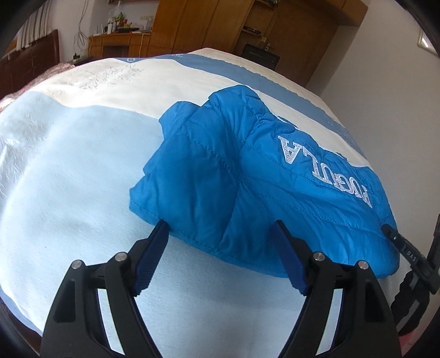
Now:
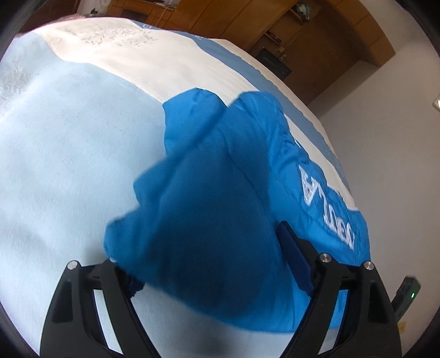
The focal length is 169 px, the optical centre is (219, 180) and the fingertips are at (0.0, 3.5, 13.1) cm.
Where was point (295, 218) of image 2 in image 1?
[275, 174]
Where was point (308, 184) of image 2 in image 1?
[290, 148]
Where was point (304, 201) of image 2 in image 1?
[286, 162]
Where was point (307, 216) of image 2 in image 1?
[290, 172]
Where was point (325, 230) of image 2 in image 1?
[316, 183]
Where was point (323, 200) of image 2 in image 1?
[312, 159]
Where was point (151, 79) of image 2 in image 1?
[148, 104]
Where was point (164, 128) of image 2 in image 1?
[163, 136]
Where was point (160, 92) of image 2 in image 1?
[158, 113]
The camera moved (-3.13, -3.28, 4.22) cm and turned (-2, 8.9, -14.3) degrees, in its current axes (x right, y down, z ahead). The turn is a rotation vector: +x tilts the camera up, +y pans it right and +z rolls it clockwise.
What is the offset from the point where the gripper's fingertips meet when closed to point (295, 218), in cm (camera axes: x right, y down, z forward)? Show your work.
Same point in image 1: (275, 174)
Lens distortion: too large to triangulate
Depth ~ 14.4 cm
Right of the camera ~ 7.2 cm
Down from the camera ~ 3.6 cm
Offset = (right, down, depth) - fingertips = (7.2, 3.6, 14.4) - (0.0, 3.5, 13.1) = (7.2, 0.1, 1.3) cm
Between the fingers? no
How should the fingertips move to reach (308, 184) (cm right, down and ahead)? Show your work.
Same point in image 1: (290, 148)
Lens distortion: large, but it mostly cancels out here
Without the rotation = (290, 148) rotated by (2, -8.9, 14.3) degrees = (267, 158)
Disparity in x = 267 - 308 = -41 px
Pixels from centre = 267 - 219 = 48 px
Depth = (focal length * move right - pixels from centre * move ahead) / disparity = (169 * (-3.13) - 48 * 4.22) / (-41) = (-528.97 - 202.56) / (-41) = -731.53 / (-41) = 17.8 cm
Right of the camera ~ 10.5 cm
Down from the camera ~ 0.5 cm
Offset = (right, down, depth) - fingertips = (10.5, 0.5, 17.8) - (0.0, 3.5, 13.1) = (10.5, -3.0, 4.7) cm
Between the fingers? no
